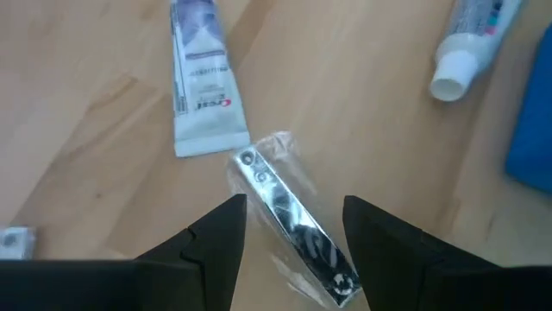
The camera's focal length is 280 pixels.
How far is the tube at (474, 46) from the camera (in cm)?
12.9
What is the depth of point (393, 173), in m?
0.136
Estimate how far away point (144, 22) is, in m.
0.157
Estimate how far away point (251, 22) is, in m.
0.157
